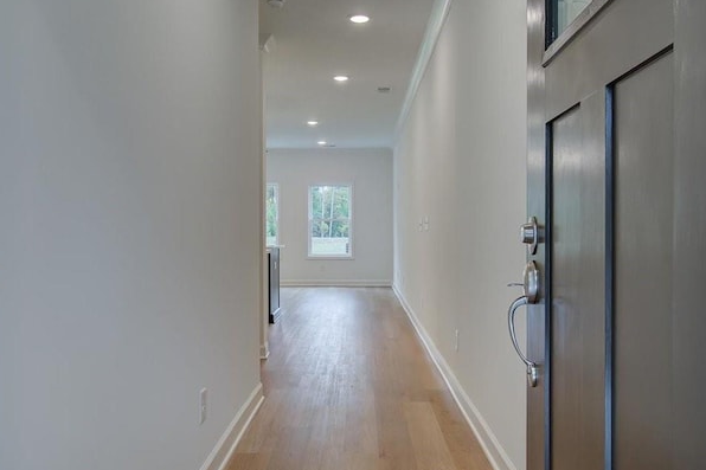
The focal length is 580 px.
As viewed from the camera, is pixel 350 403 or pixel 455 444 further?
pixel 350 403

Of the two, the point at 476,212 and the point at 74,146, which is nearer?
the point at 74,146

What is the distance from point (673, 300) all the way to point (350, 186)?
10781mm

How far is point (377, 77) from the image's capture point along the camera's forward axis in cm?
598

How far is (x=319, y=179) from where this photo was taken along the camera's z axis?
11.4 m

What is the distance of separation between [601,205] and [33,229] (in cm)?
99

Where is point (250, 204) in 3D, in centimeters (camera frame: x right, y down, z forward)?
(-57, -17, 322)

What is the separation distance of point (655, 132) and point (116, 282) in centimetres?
124

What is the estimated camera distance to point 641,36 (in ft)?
2.37

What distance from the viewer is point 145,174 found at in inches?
65.0

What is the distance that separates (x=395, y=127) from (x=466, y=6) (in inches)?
226

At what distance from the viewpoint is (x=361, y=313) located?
7.42 metres

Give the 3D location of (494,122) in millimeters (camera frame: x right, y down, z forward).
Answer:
(621, -493, 2537)

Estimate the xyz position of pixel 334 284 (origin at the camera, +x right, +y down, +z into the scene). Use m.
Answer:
(-0.36, 0.97, 11.26)

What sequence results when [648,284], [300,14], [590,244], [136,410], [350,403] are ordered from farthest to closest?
[300,14]
[350,403]
[136,410]
[590,244]
[648,284]

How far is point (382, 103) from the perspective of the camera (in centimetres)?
726

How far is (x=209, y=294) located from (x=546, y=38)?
1.68 meters

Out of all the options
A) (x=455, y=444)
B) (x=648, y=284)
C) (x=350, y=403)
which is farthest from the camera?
(x=350, y=403)

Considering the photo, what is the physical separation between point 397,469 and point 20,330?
1893 mm

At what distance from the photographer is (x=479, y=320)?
290cm

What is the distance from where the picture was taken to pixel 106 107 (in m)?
1.39

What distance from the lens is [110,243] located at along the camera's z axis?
142 cm

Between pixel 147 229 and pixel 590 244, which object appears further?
pixel 147 229
